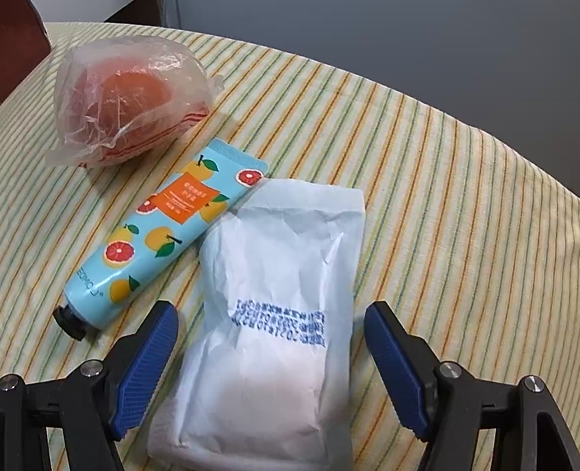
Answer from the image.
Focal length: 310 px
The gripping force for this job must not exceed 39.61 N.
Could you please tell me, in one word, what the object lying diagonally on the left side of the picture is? Tube
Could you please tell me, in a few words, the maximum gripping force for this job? 39.61 N
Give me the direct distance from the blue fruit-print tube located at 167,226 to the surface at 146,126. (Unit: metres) ~0.037 meters
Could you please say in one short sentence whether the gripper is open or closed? The gripper is open.
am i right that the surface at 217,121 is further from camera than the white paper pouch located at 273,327 yes
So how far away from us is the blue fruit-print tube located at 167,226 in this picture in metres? ~0.108 meters
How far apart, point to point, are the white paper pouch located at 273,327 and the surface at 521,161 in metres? ~0.160 meters
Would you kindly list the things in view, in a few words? White packet, blue fruit-print tube, clear-wrapped reddish item, striped cloth, gripper fingers
